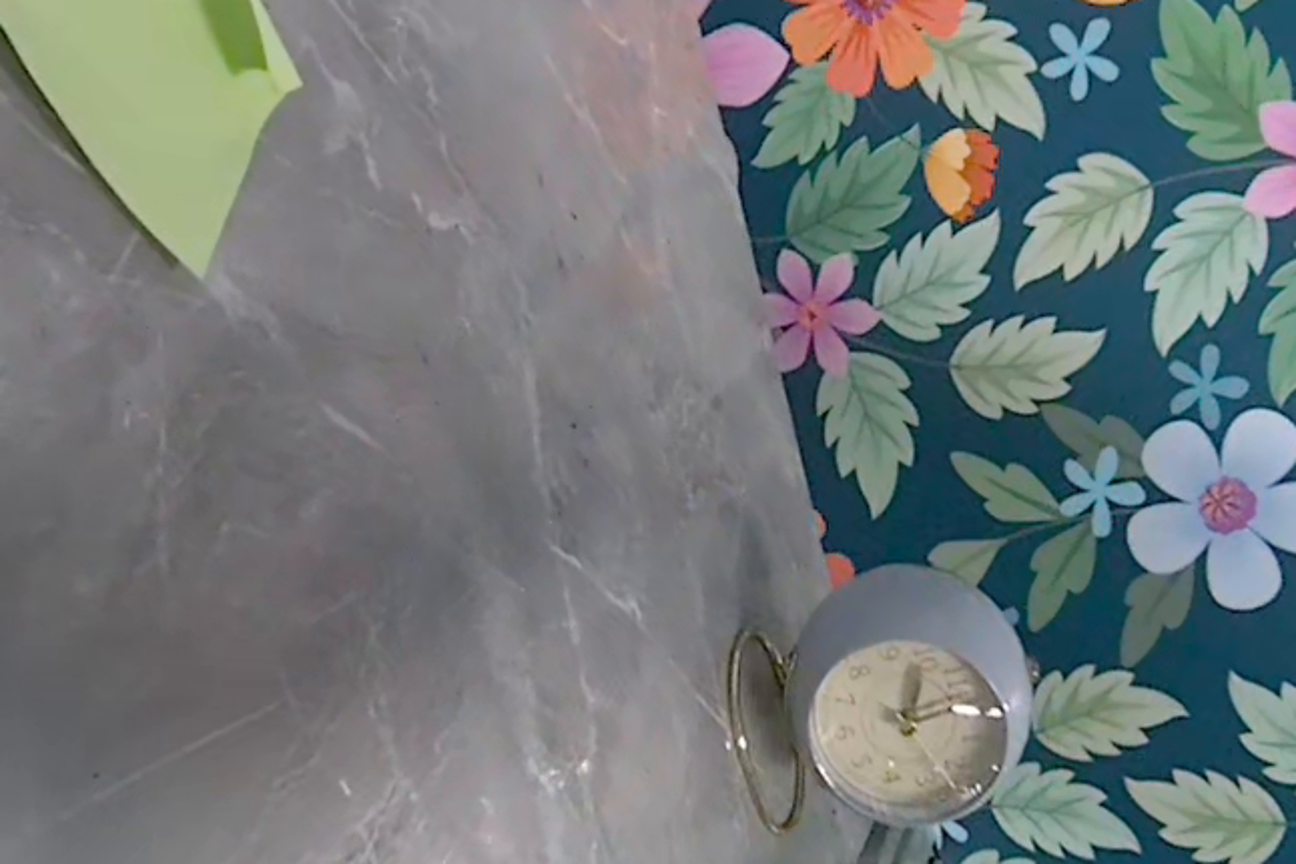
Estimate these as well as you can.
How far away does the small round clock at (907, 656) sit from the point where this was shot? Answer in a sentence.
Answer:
From where the picture was taken, the small round clock at (907, 656) is about 473mm away.
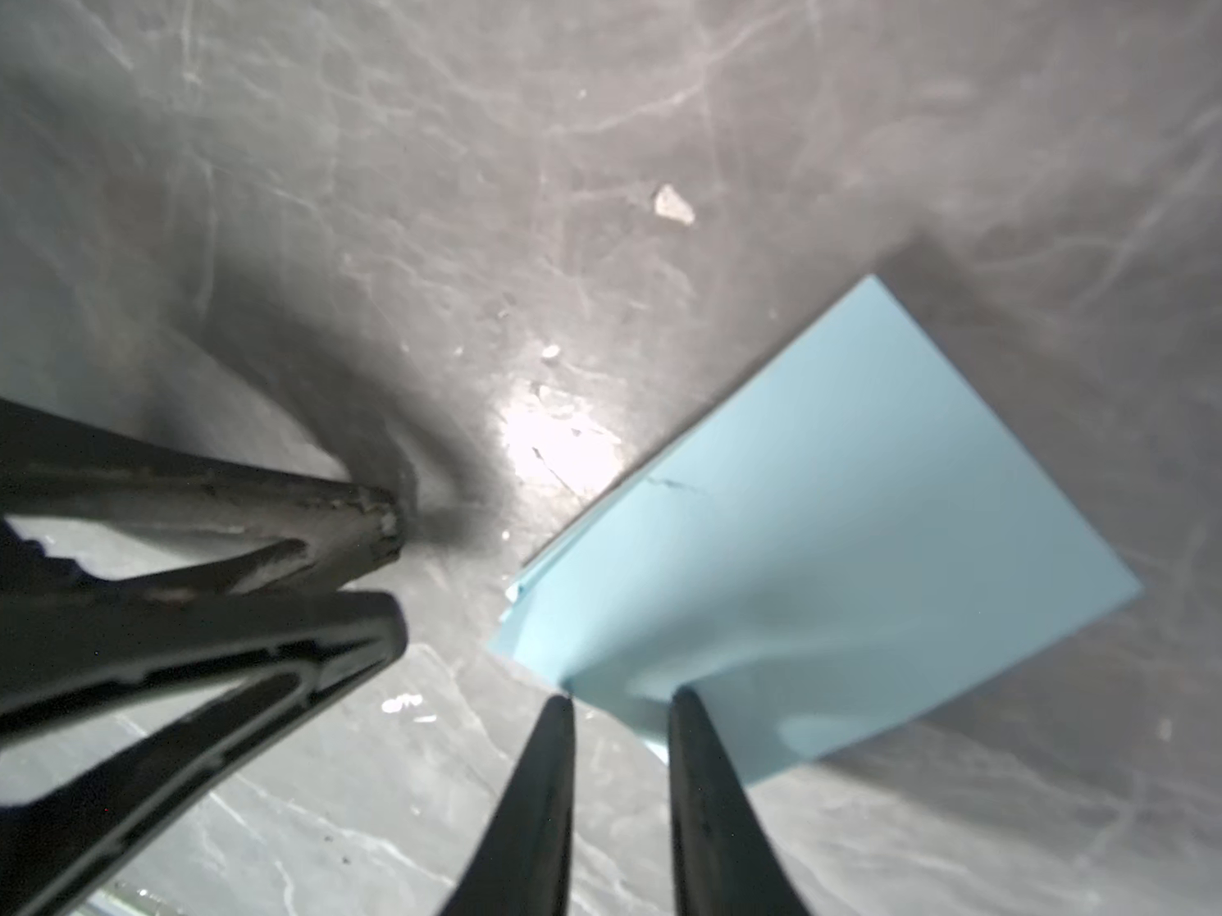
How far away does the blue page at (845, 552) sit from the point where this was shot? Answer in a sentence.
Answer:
From where the picture was taken, the blue page at (845, 552) is about 83mm away.
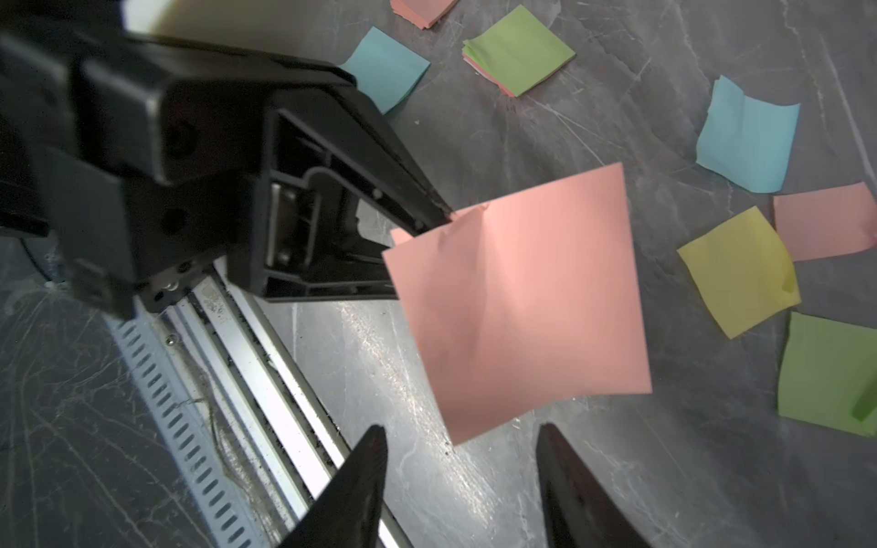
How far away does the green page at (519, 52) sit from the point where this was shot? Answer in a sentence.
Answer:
From where the picture was taken, the green page at (519, 52) is about 291mm away.
